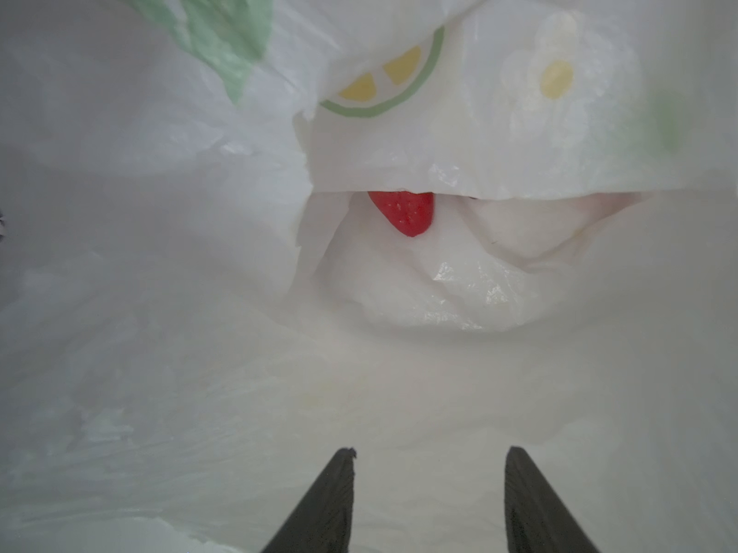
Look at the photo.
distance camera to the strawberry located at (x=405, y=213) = 240 millimetres.
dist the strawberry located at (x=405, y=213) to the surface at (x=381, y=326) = 96 millimetres.
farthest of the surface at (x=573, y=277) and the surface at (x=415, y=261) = The surface at (x=415, y=261).
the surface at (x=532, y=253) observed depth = 226 millimetres.
